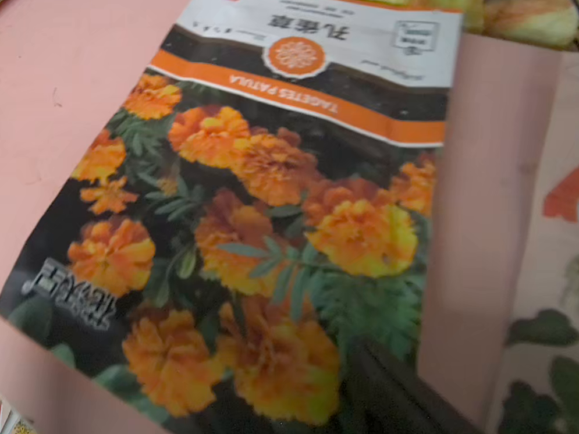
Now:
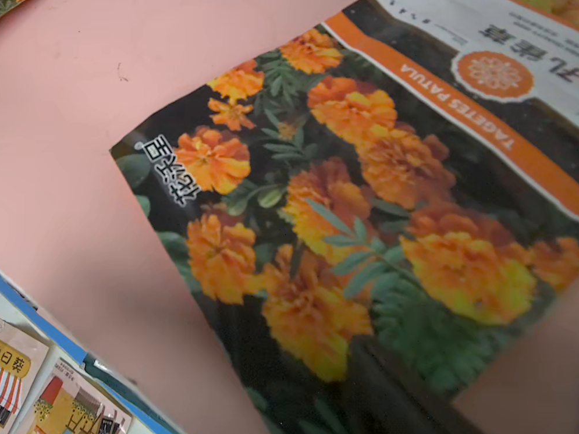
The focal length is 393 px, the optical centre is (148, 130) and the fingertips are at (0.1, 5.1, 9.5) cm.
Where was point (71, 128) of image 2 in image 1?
[1, 157]
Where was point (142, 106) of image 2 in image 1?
[72, 132]
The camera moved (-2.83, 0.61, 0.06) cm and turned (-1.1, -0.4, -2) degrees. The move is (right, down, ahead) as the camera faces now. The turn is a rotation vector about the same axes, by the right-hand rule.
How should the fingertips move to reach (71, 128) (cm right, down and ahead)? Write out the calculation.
In image 1: (1, 157)
Lens distortion: small
Without the rotation = (1, 157) rotated by (1.1, 0.4, 2) degrees = (4, 144)
Parallax in x = 4 − 71 = -67 px
Pixels from centre = 4 − 148 = -144 px
Depth = (focal length × move right − pixels from centre × move ahead) / parallax = (393 × (-2.83) − (-144) × 0.06) / (-67) = (-1112.19 − (-8.64)) / (-67) = -1103.55 / (-67) = 16.5 cm
Right of the camera = (x − centre x) × depth / focal length = (71 − 148) × 16.5 / 393 = -3.2 cm
Down from the camera = (y − centre y) × depth / focal length = (128 − 130) × 16.5 / 393 = -0.1 cm
Offset = (right, down, depth) − fingertips = (-3.2, -0.1, 16.5) − (0.1, 5.1, 9.5) = (-3.3, -5.2, 7.0) cm
Is that point where the fingertips would close? no
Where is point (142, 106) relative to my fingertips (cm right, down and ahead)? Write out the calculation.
In image 1: (72, 132)
Lens distortion: small
Without the rotation = (72, 132) rotated by (1.1, 0.4, 2) degrees = (75, 122)
Parallax in x = 75 − 142 = -67 px
Pixels from centre = 75 − 148 = -73 px
Depth = (focal length × move right − pixels from centre × move ahead) / parallax = (393 × (-2.83) − (-73) × 0.06) / (-67) = (-1112.19 − (-4.38)) / (-67) = -1107.81 / (-67) = 16.5 cm
Right of the camera = (x − centre x) × depth / focal length = (142 − 148) × 16.5 / 393 = -0.3 cm
Down from the camera = (y − centre y) × depth / focal length = (106 − 130) × 16.5 / 393 = -1.0 cm
Offset = (right, down, depth) − fingertips = (-0.3, -1.0, 16.5) − (0.1, 5.1, 9.5) = (-0.4, -6.1, 7.0) cm
Is that point where the fingertips would close? no
